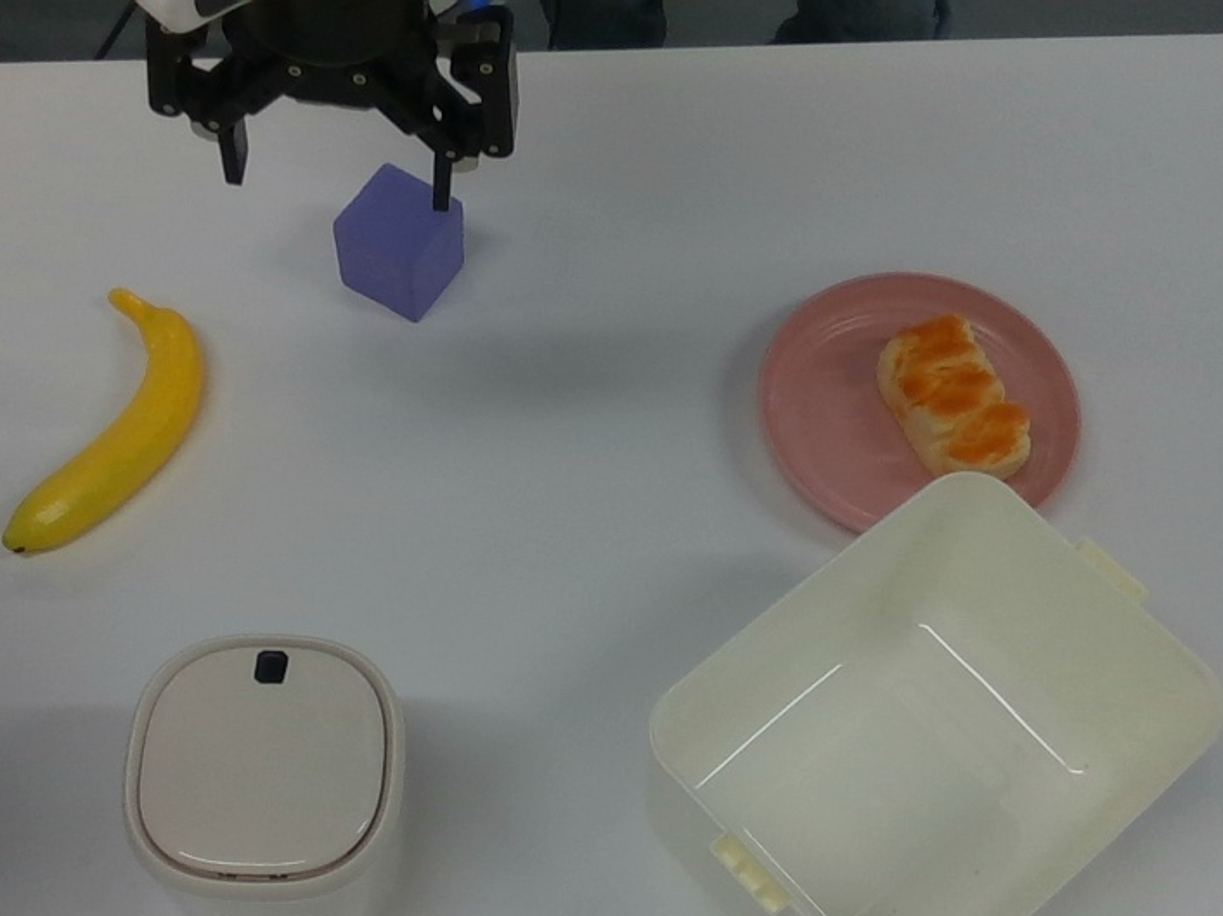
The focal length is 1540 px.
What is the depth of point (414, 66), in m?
0.61
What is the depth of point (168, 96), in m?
0.64
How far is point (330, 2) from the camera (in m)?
0.55
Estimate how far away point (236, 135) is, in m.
0.67
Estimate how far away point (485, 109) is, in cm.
62.4
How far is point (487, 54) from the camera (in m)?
0.60
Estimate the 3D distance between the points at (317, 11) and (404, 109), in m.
0.08
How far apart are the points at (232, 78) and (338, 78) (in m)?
0.05
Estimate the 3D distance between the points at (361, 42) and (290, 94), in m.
0.07
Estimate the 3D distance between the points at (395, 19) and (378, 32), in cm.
0.8
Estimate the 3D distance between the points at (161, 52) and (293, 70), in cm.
5.5
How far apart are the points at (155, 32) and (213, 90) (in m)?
0.05
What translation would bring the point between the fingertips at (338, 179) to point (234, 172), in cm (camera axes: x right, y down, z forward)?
-4.4, 0.1, -1.4
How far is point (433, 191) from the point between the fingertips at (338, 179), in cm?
4.8
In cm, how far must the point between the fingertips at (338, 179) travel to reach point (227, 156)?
5.1
